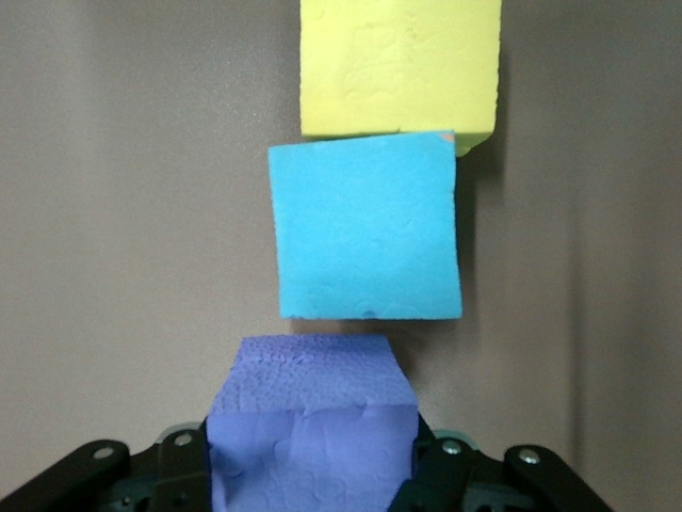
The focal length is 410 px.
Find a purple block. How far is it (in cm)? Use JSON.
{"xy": [313, 420], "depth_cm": 10.9}
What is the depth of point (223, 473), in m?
0.110
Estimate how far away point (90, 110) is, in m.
0.198
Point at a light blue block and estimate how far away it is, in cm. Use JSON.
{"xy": [363, 207], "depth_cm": 13.3}
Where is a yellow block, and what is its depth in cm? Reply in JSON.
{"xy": [389, 66], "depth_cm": 13.1}
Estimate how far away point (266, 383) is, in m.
0.121
